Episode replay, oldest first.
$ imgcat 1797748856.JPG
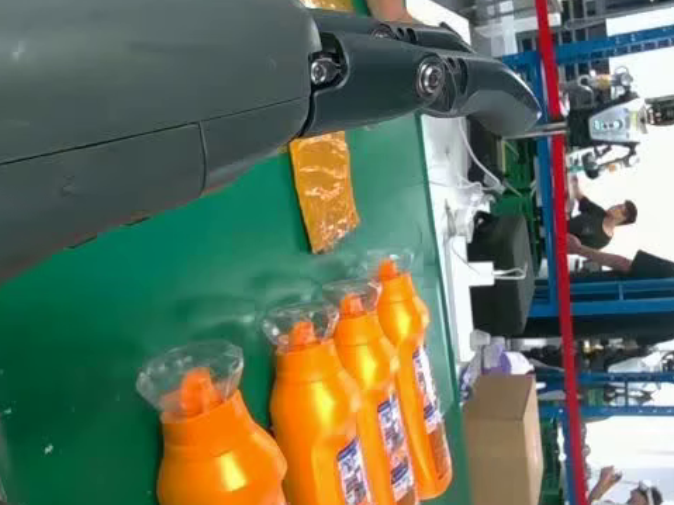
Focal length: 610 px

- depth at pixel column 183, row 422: 36.8 cm
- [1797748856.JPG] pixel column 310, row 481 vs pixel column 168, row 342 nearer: pixel column 168, row 342
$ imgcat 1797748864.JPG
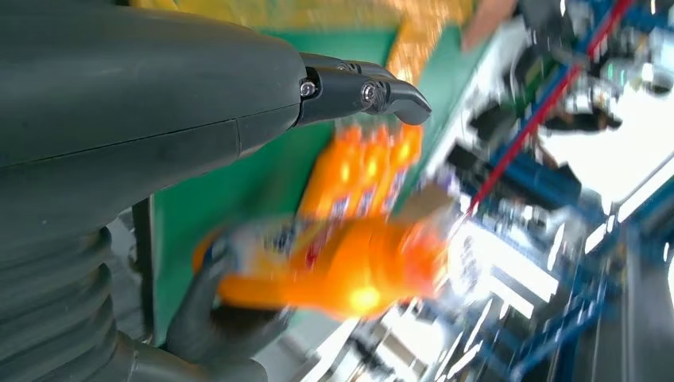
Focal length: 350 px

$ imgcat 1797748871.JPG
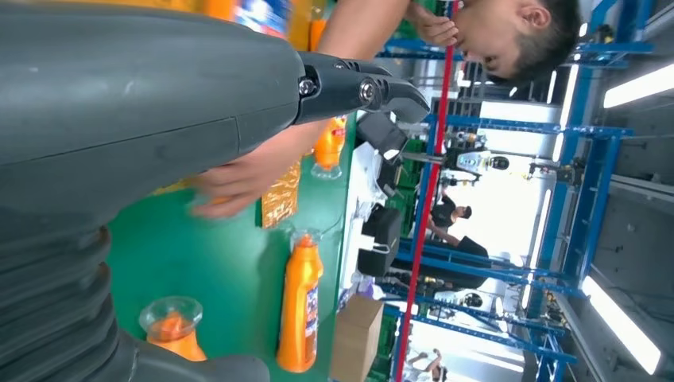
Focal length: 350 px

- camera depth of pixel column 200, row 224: 45.5 cm
